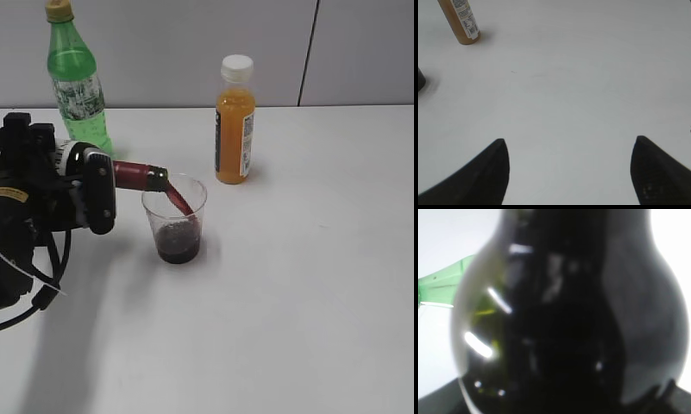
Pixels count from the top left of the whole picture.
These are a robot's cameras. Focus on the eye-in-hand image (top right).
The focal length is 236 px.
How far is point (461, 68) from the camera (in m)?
0.466
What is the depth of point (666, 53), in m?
0.474
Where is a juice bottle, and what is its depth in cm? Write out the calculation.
Pixel: (460, 22)
Endpoints: (449, 24), (472, 13)
Span in the image = √((472 - 449)² + (24 - 13)²) = 25 px
Real span ≈ 5.0 cm
Distance from the camera = focal length · real span / span in the image = 236 · 5.0 / 25 = 47.2 cm
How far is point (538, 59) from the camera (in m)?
0.476
